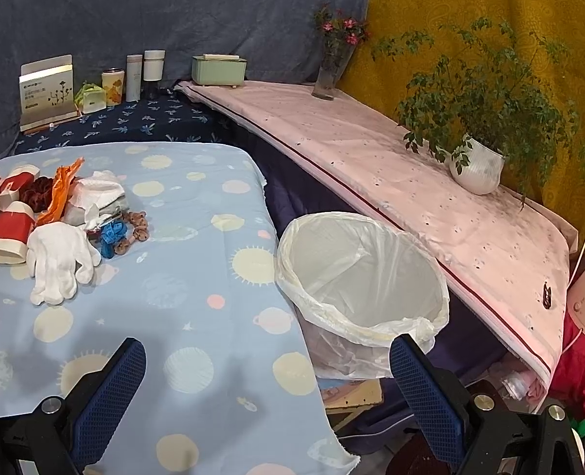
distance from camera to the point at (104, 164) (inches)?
19.7 in.
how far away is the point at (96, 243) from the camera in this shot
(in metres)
0.320 m.
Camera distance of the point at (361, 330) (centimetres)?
30.1 cm.
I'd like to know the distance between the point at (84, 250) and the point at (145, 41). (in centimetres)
100.4 cm.
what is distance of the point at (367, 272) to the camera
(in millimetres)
531 mm.
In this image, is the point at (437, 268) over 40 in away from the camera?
No.
